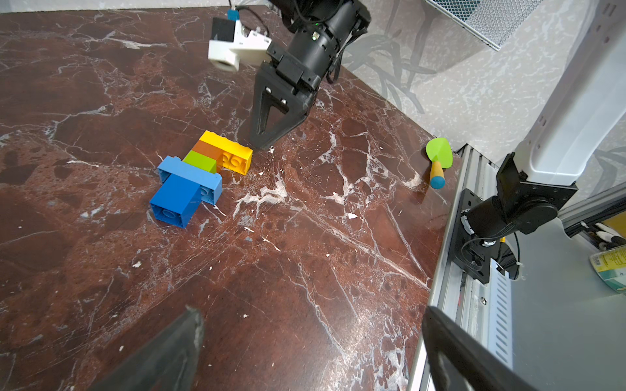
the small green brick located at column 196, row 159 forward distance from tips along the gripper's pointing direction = 19 cm
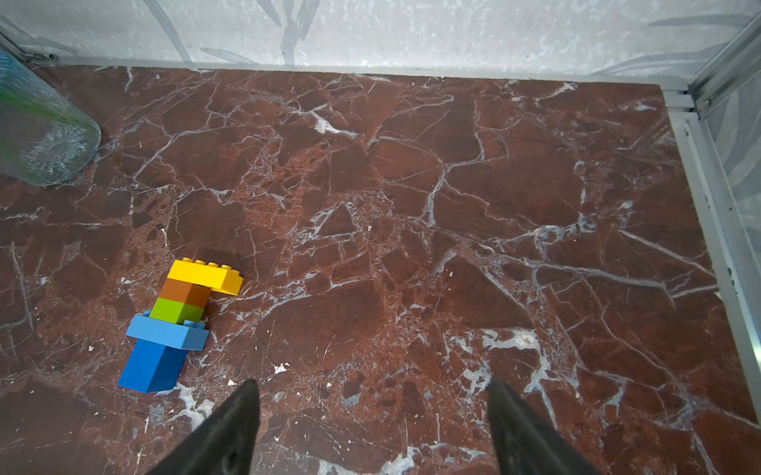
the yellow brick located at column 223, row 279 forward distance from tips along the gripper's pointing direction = 16 cm
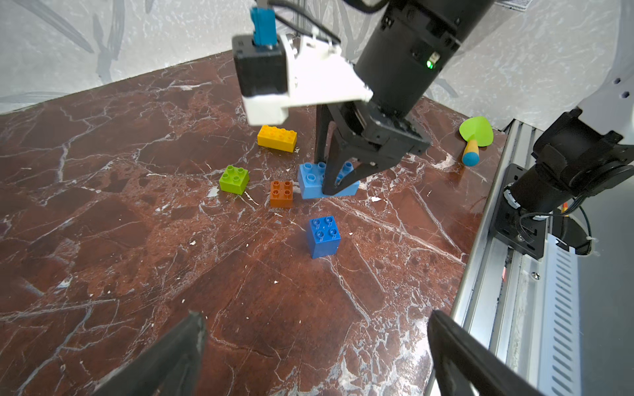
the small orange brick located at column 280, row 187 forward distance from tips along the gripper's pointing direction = 23 cm
